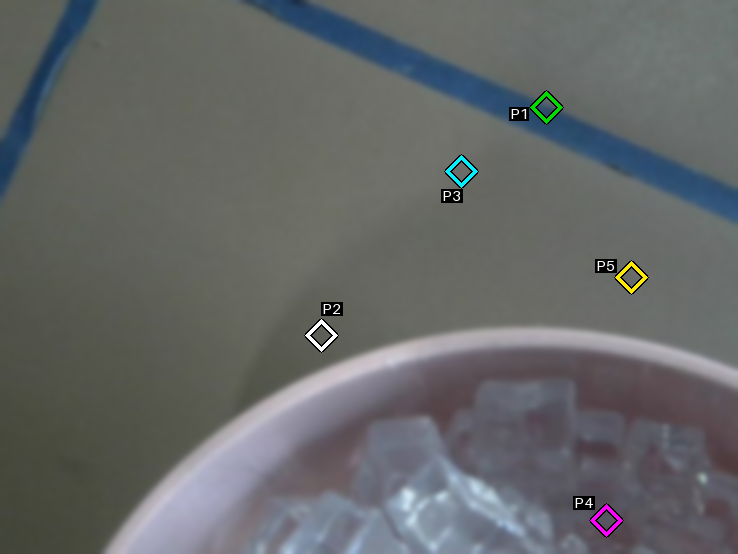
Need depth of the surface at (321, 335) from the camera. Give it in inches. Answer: Maybe 9.5 inches.
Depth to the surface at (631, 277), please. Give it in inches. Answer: 8.9 inches from the camera.
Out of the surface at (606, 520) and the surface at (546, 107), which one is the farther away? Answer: I think the surface at (546, 107).
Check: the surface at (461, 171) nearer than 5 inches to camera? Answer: No
